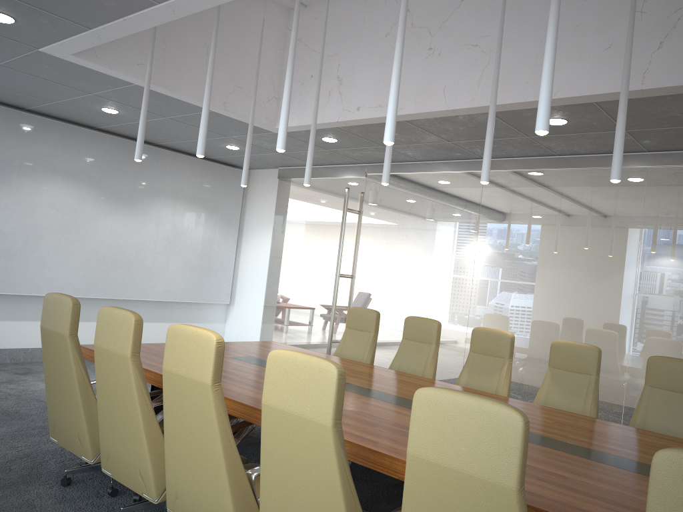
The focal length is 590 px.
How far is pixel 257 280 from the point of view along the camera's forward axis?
10651 mm

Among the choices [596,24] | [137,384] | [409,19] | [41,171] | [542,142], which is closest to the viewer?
[137,384]

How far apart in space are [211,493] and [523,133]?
496cm

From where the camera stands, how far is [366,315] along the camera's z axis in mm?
6714

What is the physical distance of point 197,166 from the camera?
10.1m

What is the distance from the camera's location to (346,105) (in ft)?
22.0

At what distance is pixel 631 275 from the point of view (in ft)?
21.7

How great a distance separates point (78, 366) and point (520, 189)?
5627 millimetres

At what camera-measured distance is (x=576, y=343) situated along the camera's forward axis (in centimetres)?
521

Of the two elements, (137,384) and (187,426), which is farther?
(137,384)

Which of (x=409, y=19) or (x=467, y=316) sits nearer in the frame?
(x=409, y=19)

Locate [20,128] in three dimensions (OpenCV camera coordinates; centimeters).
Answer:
(-433, -172, 797)

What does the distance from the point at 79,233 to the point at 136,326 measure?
5856 millimetres

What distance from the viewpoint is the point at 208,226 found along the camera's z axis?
1040 centimetres

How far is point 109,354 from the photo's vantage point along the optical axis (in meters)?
3.61

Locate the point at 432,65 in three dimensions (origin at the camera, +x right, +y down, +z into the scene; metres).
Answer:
(0.92, -1.93, 5.99)

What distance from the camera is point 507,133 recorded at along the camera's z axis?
6.49 metres

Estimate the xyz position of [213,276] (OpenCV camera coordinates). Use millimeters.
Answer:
(-2281, 363, 10562)

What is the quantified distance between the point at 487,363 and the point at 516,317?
1.91 meters

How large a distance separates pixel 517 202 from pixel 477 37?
8.32 feet

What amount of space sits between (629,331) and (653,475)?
5.43 m

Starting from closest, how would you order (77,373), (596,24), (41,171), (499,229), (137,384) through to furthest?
(137,384)
(77,373)
(596,24)
(499,229)
(41,171)

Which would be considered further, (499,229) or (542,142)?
(499,229)
